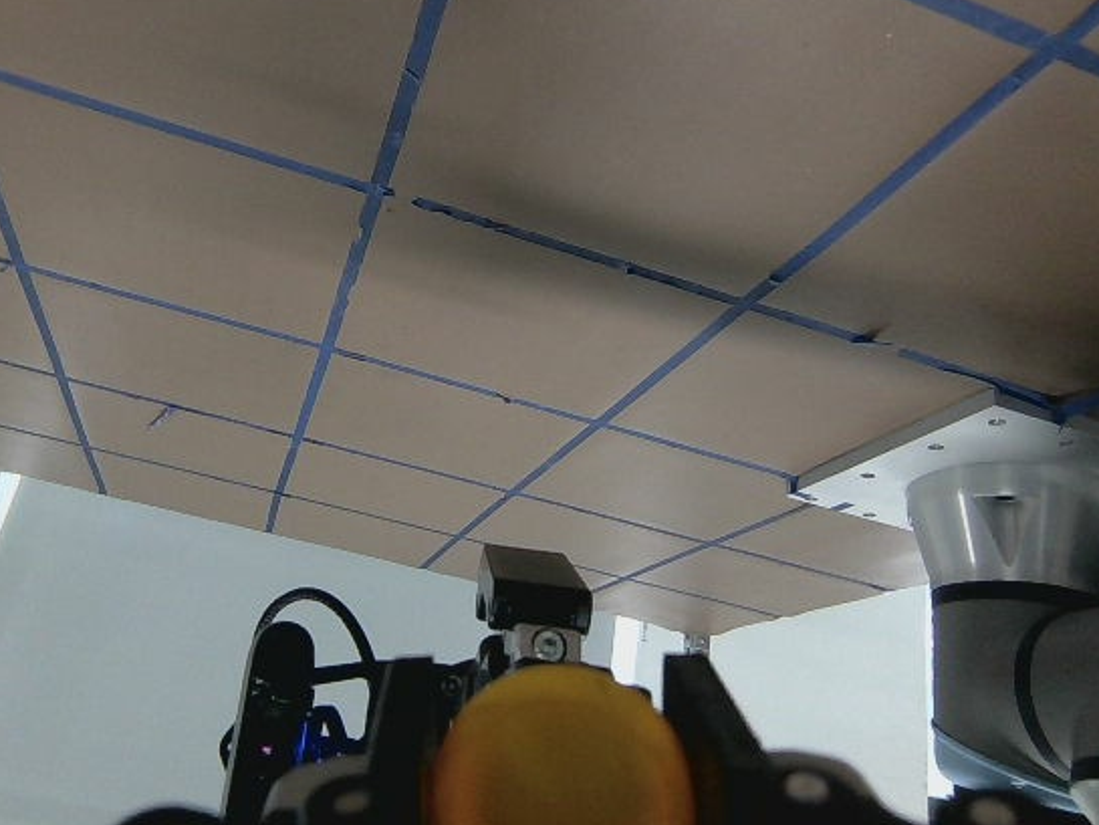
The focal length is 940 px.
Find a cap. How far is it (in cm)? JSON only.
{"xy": [561, 767], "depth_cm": 13.1}
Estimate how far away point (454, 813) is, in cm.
12.9
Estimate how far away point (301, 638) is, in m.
0.341
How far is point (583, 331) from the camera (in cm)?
66.2
